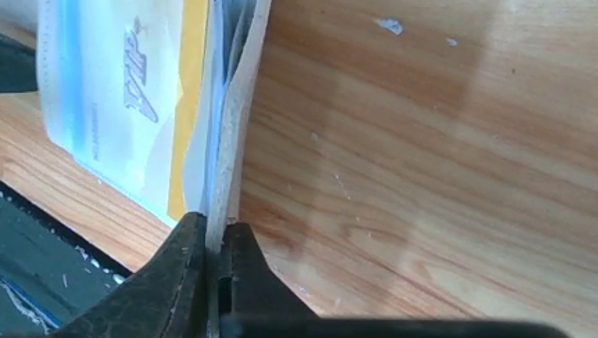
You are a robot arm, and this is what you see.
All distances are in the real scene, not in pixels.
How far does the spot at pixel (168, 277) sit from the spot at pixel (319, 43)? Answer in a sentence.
It comes to 8.4 centimeters.
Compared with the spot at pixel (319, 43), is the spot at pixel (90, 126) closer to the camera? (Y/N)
N
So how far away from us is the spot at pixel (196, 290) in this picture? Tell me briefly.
Looks like 9.8 centimeters.
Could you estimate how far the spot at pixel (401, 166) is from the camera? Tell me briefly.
About 16.0 centimeters from the camera.
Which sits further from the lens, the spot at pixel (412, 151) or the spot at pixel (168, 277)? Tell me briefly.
The spot at pixel (412, 151), by depth.
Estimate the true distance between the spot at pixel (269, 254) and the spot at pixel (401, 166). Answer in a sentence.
They're about 6.3 centimeters apart.
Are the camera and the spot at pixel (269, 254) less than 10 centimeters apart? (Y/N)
N
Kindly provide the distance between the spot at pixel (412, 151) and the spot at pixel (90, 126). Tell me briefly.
About 11.3 centimeters.
